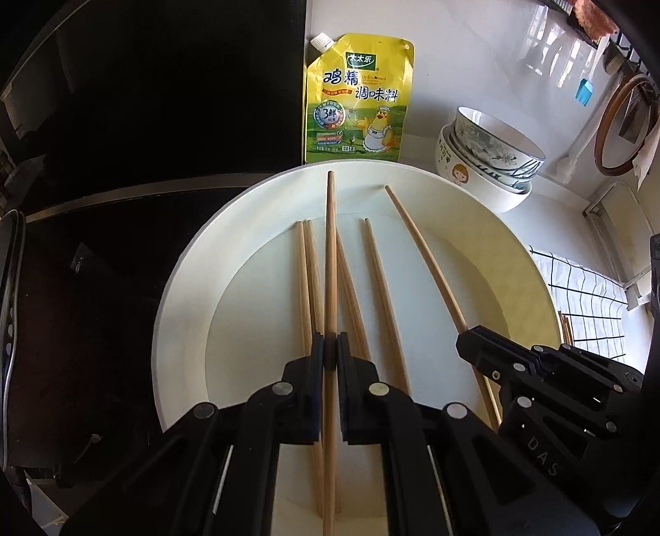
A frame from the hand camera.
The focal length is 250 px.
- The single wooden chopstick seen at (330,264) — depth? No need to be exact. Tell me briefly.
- Close to 0.15 m.
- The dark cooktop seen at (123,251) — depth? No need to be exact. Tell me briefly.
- Close to 0.22 m.
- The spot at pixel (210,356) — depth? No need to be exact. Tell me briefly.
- Close to 0.17 m.
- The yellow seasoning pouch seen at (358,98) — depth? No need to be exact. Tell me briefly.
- Close to 0.24 m.
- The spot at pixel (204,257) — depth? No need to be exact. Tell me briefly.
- Close to 0.15 m.
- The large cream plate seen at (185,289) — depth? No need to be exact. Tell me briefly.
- Close to 0.14 m.
